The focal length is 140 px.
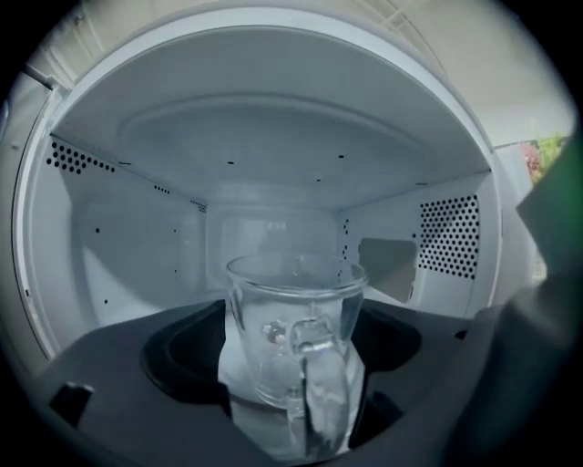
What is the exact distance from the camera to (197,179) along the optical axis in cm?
11.5

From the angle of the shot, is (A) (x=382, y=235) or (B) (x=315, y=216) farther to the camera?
(B) (x=315, y=216)

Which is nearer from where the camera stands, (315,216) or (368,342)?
(368,342)

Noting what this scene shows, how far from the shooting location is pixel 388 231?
0.162 meters

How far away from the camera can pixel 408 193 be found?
12.5 centimetres

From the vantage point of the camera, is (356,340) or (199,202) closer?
(356,340)

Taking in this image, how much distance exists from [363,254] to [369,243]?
2.3cm

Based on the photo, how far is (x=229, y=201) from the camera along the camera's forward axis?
0.234 metres

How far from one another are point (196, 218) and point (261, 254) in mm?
147

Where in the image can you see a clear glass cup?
[293, 342]

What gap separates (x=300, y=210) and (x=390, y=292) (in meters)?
0.219

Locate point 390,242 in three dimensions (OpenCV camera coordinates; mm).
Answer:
(130, 12, 158)

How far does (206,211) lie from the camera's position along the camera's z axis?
25.4cm

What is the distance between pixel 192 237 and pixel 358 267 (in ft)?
0.997

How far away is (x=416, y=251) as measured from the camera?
11.6 cm

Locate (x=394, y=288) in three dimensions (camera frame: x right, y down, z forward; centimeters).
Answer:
(13.0, 6.9, 14.2)

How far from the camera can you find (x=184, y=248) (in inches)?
7.88

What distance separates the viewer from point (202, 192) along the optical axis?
14.4cm
